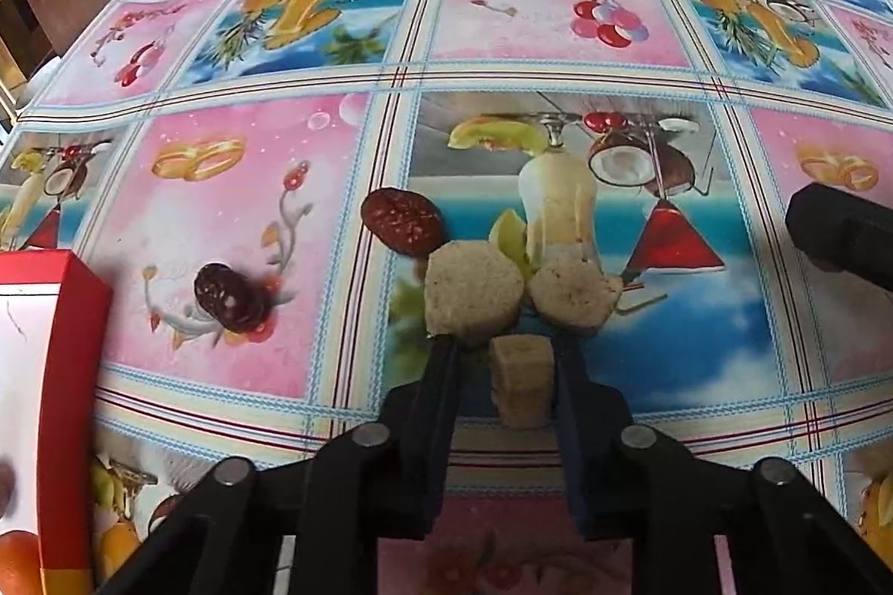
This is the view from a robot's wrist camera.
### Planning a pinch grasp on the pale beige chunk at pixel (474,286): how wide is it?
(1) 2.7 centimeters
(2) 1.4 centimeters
(1) 2.7 centimeters

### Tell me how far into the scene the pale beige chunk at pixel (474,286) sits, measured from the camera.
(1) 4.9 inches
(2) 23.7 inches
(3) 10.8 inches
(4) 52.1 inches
(1) 4.9 inches

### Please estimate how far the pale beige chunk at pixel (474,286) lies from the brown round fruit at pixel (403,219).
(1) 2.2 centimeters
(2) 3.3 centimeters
(2) 3.3 centimeters

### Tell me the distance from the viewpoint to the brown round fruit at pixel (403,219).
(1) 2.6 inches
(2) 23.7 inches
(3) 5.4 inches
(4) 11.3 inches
(3) 5.4 inches

